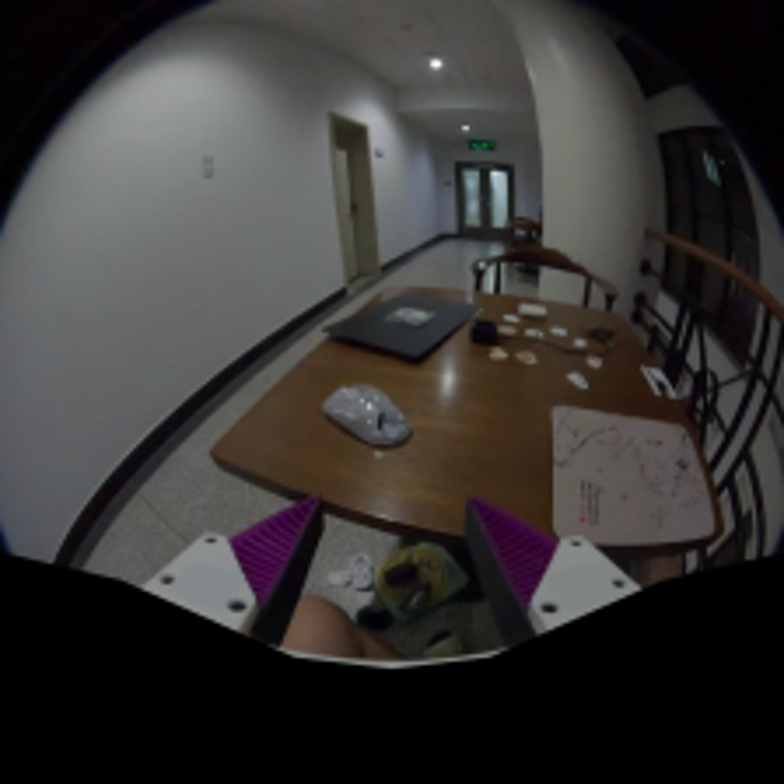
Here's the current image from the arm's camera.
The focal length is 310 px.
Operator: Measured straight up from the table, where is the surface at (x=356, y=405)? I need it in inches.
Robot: 0.9 inches
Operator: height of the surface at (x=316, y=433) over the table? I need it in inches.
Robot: 0.0 inches
